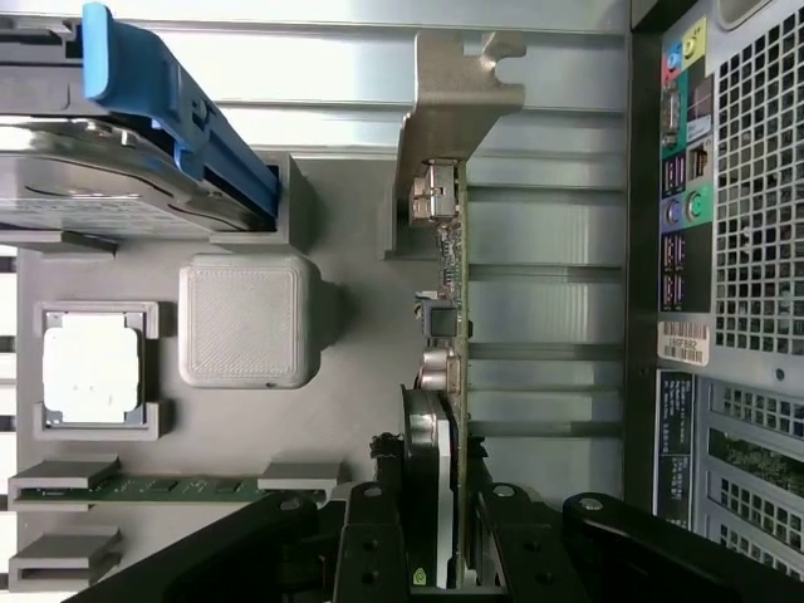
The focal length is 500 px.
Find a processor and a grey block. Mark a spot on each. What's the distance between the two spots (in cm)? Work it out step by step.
Processor: at (89, 366), depth ≈ 22.4 cm
Grey block: at (245, 320), depth ≈ 10.3 cm
Gap in the image plane ≈ 11.3 cm
Depth gap = 22.4 - 10.3 = 12.1 cm
Distance = sqrt(gap in the image plane^2 + depth gap^2) = sqrt(11.3^2 + 12.1^2) = 16.6 cm
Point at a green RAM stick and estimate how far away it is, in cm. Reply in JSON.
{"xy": [163, 489], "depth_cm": 22.3}
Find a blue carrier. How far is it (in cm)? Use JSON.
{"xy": [177, 118], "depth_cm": 10.3}
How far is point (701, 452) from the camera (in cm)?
23.3
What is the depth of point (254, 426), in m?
0.24
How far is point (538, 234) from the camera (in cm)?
25.0
